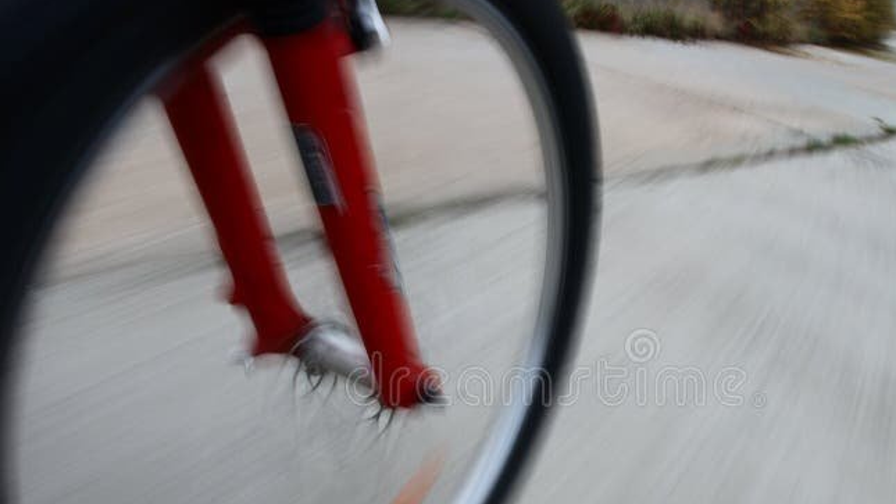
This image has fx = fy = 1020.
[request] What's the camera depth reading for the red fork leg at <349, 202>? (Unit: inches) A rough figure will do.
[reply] 28 inches.
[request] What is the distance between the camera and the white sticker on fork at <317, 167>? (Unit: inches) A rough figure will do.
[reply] 27 inches.
